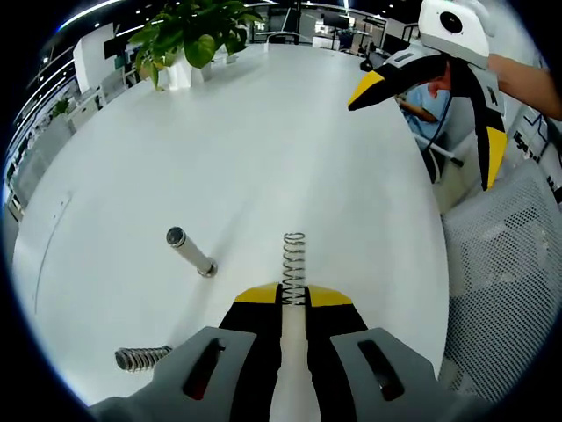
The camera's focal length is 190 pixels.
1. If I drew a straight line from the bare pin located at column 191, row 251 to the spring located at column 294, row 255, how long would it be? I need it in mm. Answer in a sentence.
distance from the bare pin located at column 191, row 251 to the spring located at column 294, row 255 is roughly 79 mm
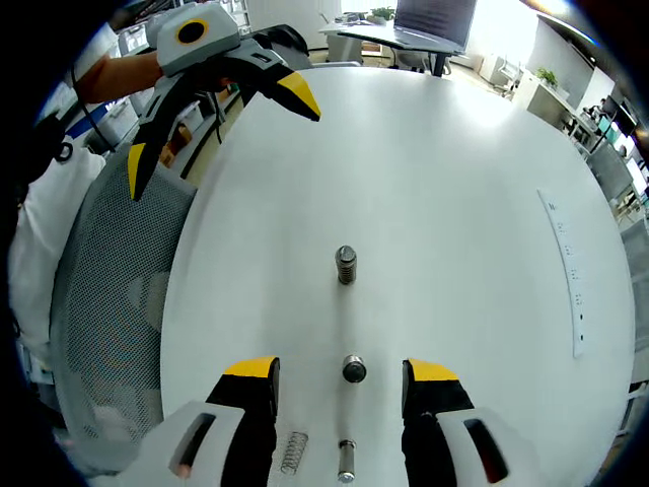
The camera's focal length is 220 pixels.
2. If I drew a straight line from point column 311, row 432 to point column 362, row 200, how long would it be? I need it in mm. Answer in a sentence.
distance from point column 311, row 432 to point column 362, row 200 is roughly 243 mm
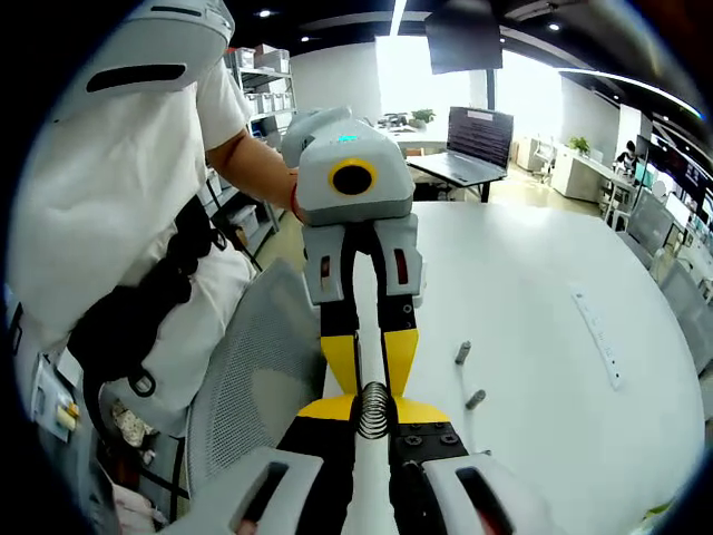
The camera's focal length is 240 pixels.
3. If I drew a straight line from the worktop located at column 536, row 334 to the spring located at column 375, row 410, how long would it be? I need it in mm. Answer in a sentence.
distance from the worktop located at column 536, row 334 to the spring located at column 375, row 410 is roughly 415 mm
